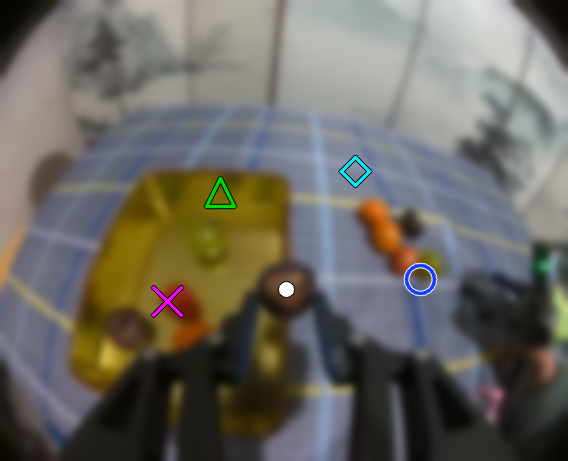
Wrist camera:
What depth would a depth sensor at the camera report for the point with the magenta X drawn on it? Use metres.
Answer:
Approx. 0.156 m.
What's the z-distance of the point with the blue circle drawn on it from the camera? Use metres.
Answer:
Approx. 0.222 m.
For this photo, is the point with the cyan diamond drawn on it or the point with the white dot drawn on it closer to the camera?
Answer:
The point with the white dot drawn on it.
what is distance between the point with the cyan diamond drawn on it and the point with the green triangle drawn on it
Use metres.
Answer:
Approx. 0.222 m.
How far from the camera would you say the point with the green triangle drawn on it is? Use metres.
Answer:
Approx. 0.246 m.
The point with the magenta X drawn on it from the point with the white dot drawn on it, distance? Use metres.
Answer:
Approx. 0.109 m.
